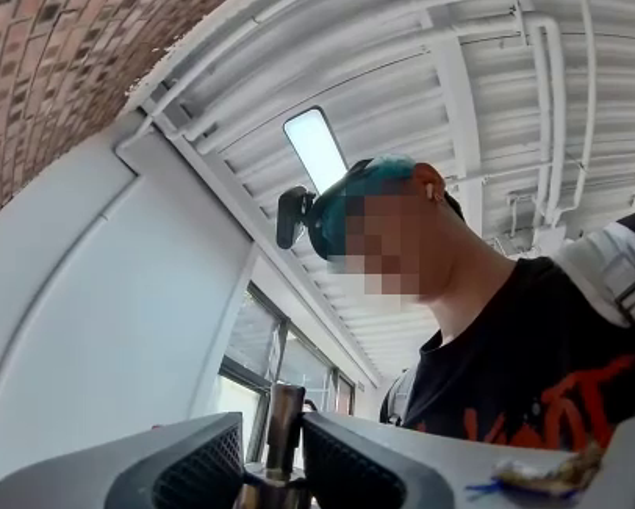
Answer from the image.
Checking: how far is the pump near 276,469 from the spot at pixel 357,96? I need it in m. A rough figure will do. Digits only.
1.64
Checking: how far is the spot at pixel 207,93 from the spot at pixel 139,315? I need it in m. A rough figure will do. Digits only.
1.42
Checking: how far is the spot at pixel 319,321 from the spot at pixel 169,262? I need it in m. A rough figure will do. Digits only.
1.86
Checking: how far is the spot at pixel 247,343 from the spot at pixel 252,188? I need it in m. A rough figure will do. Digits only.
1.36
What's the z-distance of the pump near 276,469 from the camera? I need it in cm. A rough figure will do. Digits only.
8
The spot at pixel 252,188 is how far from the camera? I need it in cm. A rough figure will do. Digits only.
184
